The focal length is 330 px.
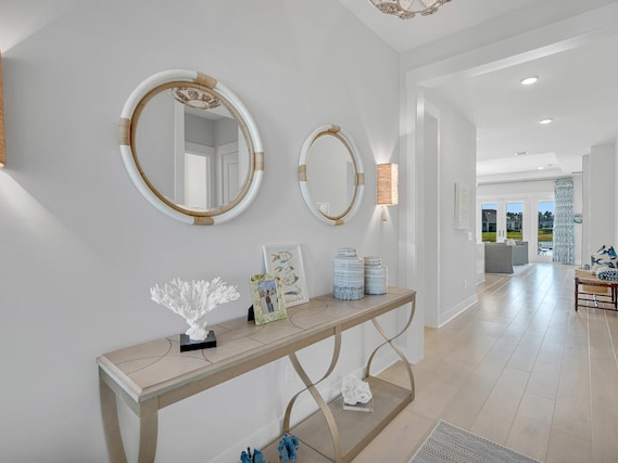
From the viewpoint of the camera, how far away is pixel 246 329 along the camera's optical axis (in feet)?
4.86

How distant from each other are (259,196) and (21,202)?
97 centimetres

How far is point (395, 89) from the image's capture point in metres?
2.87

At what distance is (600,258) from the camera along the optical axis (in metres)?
4.68

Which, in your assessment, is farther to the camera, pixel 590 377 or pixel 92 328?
pixel 590 377

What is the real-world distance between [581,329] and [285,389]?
148 inches

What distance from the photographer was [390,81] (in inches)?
110

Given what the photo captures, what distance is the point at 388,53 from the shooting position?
277 centimetres

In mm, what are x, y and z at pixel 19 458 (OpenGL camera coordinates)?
(-927, -726, -1057)

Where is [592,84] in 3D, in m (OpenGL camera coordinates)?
(3.02, 1.57, -3.46)

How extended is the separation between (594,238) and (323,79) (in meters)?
6.75

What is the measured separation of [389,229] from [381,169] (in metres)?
0.53

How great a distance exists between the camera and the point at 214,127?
1.59 metres

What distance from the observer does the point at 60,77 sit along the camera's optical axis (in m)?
1.14

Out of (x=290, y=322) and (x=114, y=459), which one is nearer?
(x=114, y=459)

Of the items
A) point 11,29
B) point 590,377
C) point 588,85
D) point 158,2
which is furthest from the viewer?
point 588,85

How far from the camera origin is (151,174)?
137 centimetres

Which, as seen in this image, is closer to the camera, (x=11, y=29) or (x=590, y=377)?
(x=11, y=29)

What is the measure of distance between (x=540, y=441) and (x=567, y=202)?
10.1 meters

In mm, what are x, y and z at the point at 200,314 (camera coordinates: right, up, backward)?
(-425, -327, -1287)

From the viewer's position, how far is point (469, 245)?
4808 millimetres

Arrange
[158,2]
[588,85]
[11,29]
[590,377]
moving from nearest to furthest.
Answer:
[11,29] < [158,2] < [590,377] < [588,85]

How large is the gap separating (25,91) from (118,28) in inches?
17.0
